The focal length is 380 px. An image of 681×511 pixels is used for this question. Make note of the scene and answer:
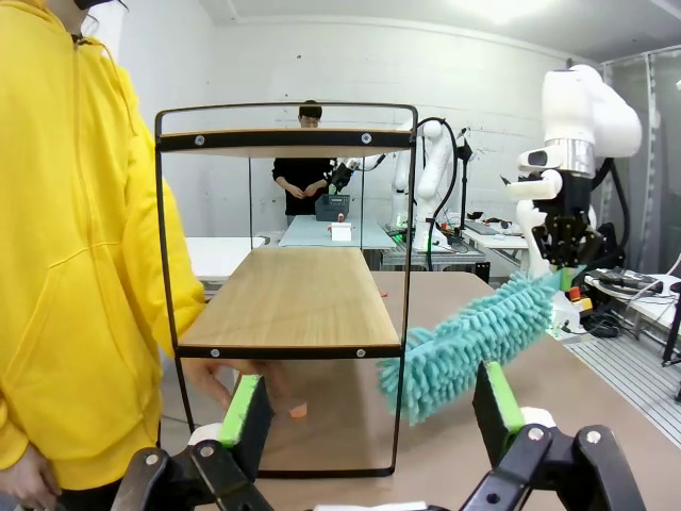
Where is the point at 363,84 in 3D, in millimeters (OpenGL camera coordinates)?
(140, 1815, -3358)

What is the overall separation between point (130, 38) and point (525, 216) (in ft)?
6.677

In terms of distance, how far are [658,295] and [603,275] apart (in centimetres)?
22.6

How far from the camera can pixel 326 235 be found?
2080 millimetres

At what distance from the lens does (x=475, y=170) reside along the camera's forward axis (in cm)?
365.5

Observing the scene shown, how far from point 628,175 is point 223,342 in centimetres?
363.3

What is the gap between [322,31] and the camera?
10.443 feet

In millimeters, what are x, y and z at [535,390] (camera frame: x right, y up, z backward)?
(286, -176, -523)

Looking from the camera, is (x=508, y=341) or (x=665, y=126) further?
(x=665, y=126)

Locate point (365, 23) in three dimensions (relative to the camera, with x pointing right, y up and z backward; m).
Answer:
(0.163, 2.440, -3.190)

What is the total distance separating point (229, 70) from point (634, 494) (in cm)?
388.6

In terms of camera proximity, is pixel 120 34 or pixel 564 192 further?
pixel 120 34

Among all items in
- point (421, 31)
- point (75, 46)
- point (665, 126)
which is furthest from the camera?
point (421, 31)

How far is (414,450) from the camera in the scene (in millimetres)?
410

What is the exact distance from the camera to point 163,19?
6.119 feet

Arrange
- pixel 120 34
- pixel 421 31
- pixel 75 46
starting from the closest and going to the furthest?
pixel 75 46
pixel 120 34
pixel 421 31

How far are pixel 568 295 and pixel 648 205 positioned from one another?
2408 mm

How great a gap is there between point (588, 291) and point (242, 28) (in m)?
3.618

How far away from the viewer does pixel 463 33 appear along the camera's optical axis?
328.0cm

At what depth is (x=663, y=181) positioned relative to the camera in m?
2.320

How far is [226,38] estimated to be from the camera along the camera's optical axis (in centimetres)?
309.4

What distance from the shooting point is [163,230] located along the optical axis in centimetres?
28.9

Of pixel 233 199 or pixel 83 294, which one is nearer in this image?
pixel 83 294
